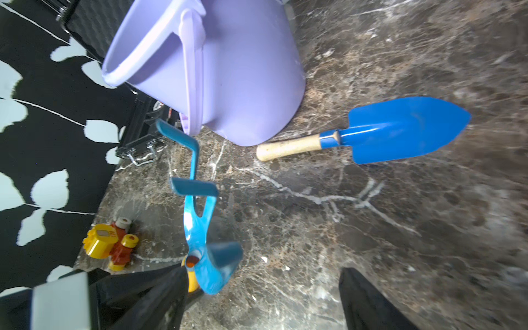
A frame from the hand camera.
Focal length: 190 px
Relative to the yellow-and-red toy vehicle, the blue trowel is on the right in the image.
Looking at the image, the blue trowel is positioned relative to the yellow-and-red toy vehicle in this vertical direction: up.
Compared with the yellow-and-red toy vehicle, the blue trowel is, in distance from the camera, closer.
